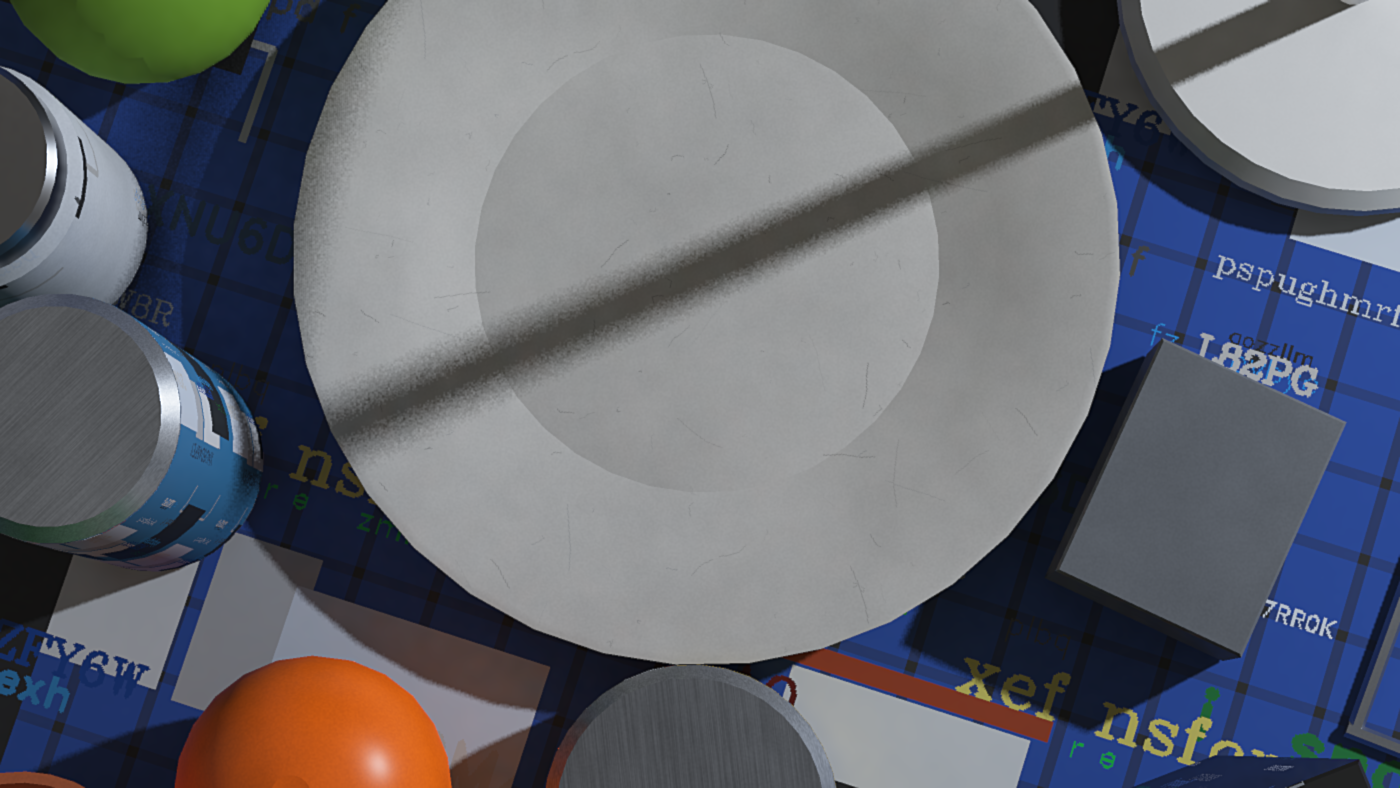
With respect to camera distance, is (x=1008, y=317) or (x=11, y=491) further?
(x=1008, y=317)

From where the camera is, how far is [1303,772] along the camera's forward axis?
2.029 ft

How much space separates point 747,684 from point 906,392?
10.5 cm

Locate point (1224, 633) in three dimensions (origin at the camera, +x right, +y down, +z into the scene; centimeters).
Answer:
(15.0, 6.9, 76.7)

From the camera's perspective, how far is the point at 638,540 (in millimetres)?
800

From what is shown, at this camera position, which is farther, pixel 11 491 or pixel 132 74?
pixel 132 74

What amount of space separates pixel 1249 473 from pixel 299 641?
287 millimetres

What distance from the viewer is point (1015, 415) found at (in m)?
0.795

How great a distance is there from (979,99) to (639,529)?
0.166 meters

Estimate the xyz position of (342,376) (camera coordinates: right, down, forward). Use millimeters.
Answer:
(-107, -5, 798)

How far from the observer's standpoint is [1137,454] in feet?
2.542

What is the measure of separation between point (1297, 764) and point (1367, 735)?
0.506ft

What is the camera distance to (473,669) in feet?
2.645

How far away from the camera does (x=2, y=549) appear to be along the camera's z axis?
0.815m

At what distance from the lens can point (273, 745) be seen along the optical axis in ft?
2.411

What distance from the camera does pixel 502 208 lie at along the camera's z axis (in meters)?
0.820
